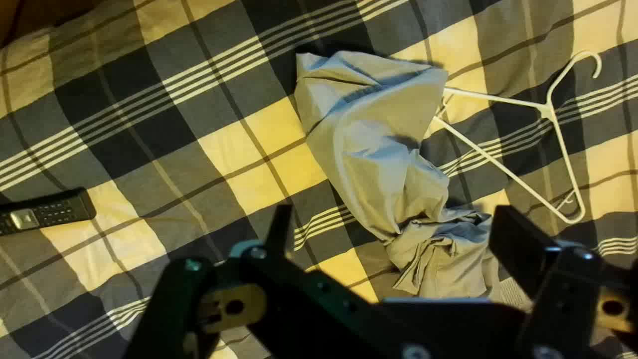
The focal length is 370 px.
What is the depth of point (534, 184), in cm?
66.0
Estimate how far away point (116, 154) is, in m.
0.57
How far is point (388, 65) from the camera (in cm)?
54.5
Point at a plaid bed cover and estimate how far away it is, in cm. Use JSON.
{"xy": [234, 145], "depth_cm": 58.5}
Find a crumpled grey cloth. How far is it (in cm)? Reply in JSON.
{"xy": [373, 134], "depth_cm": 55.3}
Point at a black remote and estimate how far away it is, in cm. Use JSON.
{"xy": [50, 212], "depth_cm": 58.5}
